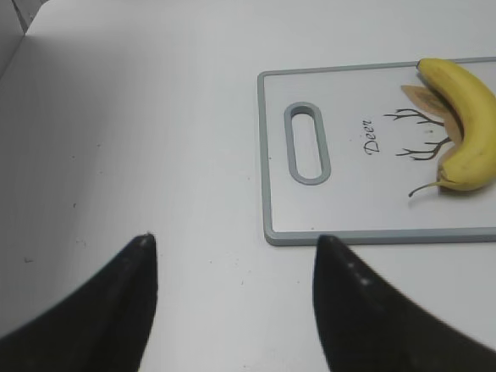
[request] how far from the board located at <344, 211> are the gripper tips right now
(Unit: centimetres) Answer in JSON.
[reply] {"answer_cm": 26.9}
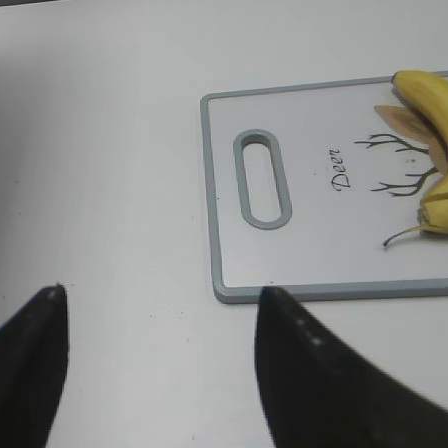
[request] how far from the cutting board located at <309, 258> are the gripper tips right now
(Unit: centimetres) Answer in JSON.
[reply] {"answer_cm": 26.8}
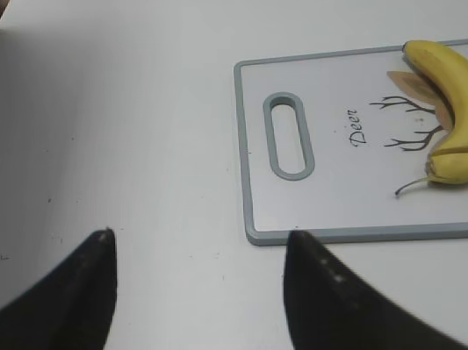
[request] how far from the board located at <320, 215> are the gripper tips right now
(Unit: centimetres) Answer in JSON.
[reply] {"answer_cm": 26.1}
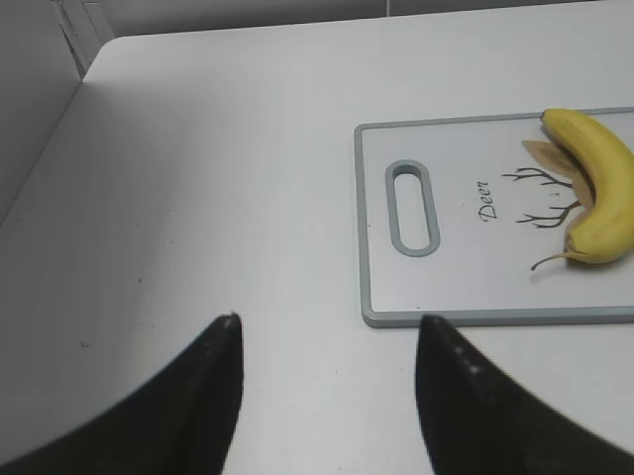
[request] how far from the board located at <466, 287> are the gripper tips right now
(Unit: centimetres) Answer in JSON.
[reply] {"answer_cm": 27.1}
